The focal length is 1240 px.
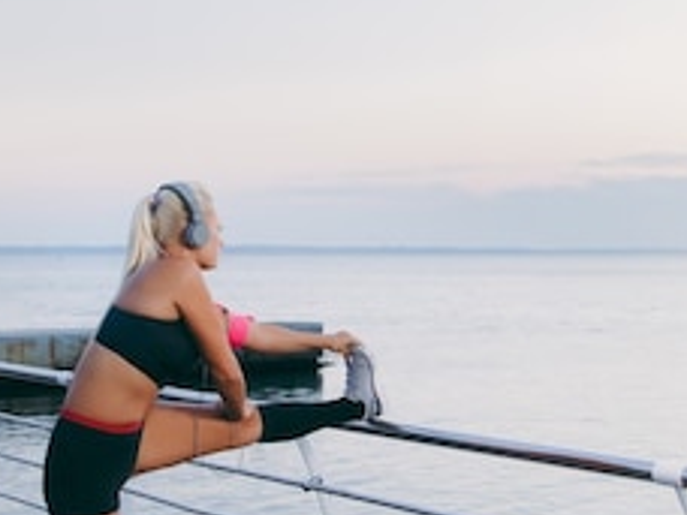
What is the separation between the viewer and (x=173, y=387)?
383cm

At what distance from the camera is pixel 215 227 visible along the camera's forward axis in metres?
3.22

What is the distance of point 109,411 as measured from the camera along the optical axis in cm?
319

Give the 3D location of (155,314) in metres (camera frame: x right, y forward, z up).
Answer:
(-0.48, 3.13, -0.15)

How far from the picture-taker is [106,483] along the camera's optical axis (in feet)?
10.6

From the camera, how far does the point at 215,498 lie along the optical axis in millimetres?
22474

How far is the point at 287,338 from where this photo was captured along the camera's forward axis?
133 inches

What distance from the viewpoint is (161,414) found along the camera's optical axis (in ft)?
11.3

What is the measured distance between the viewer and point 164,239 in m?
3.19

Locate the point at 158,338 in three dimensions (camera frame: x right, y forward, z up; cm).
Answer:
(-47, 314, -21)

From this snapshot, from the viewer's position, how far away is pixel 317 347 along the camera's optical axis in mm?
3530

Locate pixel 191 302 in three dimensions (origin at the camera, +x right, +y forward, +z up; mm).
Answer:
(-383, 3121, -115)
